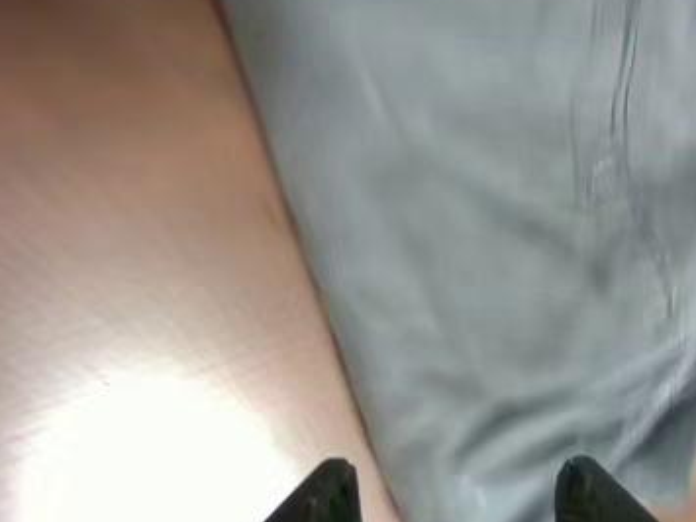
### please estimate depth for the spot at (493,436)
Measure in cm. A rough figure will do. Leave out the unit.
26

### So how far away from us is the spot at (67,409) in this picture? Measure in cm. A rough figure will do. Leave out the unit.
20

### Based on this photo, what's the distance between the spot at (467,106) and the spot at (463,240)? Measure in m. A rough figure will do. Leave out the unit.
0.05

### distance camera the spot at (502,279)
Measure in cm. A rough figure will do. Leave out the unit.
25

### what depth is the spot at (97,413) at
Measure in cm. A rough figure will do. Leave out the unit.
20

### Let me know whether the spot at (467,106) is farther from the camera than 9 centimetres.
yes

